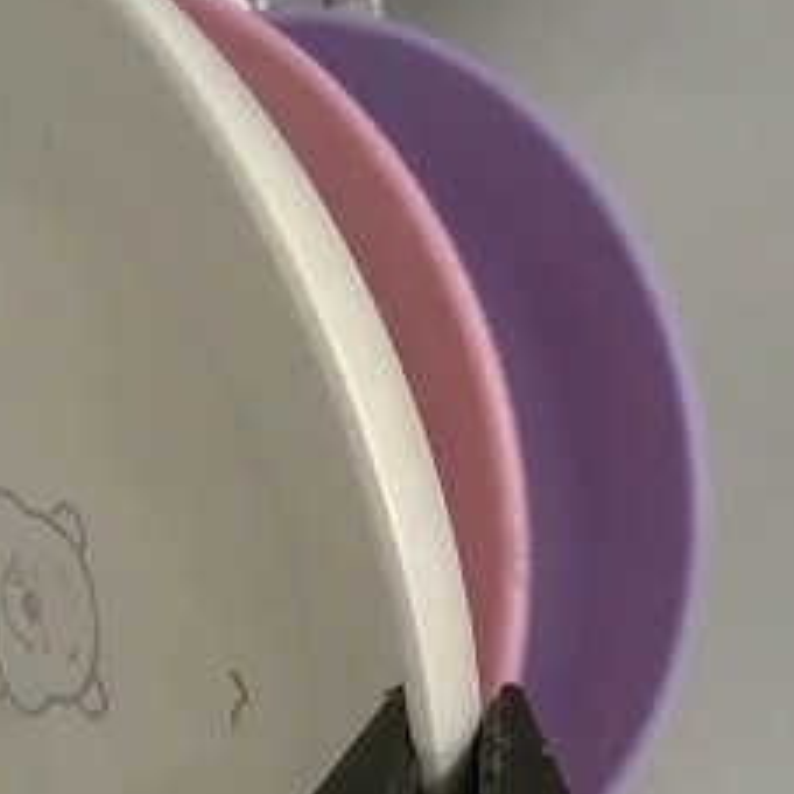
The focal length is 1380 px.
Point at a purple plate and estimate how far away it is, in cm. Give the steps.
Pixel: (550, 246)
Opposite edges: (423, 37), (670, 691)
Apparent size = √((670 - 423)² + (691 - 37)²) = 699 px
True size ≈ 13.3 cm
Distance from the camera = focal length × true size / apparent size = 1380 × 13.3 / 699 = 26.3 cm
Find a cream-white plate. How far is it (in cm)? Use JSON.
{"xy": [29, 543], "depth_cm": 18.7}
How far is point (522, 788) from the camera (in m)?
0.110
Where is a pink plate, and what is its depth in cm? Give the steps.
Pixel: (417, 278)
Opposite edges: (260, 19), (530, 599)
Apparent size = √((530 - 260)² + (599 - 19)²) = 640 px
True size ≈ 9.9 cm
Distance from the camera = focal length × true size / apparent size = 1380 × 9.9 / 640 = 21.3 cm
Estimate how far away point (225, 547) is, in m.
0.166
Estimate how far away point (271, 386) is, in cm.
15.5
